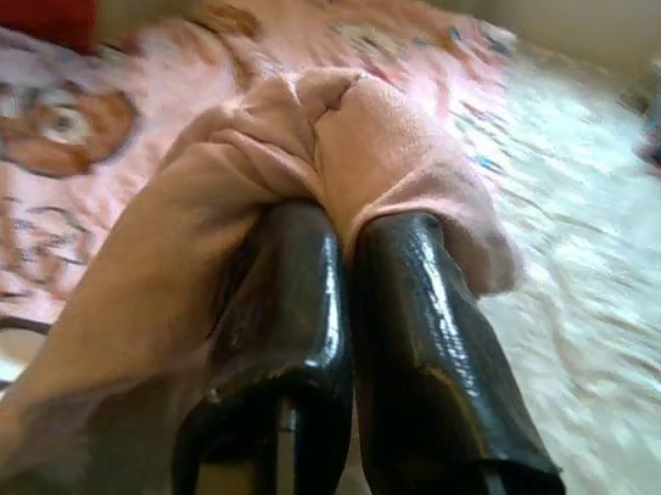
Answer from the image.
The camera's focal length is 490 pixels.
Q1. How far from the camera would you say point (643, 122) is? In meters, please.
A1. 1.150

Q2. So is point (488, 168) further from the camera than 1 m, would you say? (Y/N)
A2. N.

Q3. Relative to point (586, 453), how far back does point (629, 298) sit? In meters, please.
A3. 0.202

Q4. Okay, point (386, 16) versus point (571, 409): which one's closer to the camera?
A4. point (571, 409)

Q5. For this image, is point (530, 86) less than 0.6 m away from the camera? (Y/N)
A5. N.

